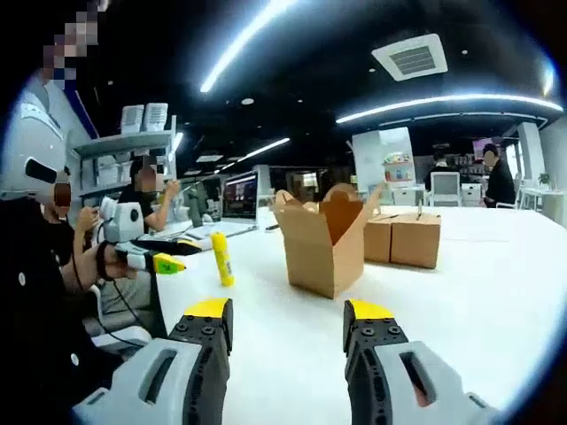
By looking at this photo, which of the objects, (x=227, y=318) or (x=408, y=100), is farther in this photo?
(x=408, y=100)

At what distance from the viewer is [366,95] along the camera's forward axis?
264.9 cm

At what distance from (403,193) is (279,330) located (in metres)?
3.19

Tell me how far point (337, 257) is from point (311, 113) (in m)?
4.07

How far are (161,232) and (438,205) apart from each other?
2.95 m

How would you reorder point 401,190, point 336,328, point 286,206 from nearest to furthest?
point 336,328 → point 286,206 → point 401,190

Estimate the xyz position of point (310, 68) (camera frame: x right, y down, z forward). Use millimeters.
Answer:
(311, -1993, 1983)

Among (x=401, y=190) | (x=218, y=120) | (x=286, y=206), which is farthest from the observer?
(x=218, y=120)

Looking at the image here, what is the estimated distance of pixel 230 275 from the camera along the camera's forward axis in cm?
31.7

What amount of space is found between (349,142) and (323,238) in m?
5.77

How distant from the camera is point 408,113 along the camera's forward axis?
11.246ft

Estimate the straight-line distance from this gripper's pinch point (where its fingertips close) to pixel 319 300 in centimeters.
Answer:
14.1

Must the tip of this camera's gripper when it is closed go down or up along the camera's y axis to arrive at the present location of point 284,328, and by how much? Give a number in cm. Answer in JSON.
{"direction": "down", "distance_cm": 8.2}

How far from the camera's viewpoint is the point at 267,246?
1.786 ft

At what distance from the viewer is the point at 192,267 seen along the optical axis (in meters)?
0.41

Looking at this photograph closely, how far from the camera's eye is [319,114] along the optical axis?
12.027 ft

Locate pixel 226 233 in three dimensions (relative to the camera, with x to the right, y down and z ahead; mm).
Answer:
(-254, 81, 741)

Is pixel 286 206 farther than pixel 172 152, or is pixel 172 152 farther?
pixel 172 152

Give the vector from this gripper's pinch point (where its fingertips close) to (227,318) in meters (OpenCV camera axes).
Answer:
(-0.043, -0.001, -0.045)

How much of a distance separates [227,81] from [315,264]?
9.529 feet

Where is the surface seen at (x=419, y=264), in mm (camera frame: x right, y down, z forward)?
(240, 92, 271)

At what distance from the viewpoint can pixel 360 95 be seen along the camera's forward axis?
2.69 meters

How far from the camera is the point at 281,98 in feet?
9.49

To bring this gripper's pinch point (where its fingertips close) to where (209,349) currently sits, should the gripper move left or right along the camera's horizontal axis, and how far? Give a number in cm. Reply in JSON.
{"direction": "left", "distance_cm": 4.2}

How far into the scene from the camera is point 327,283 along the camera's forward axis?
0.25 metres

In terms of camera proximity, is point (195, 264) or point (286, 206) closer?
point (286, 206)
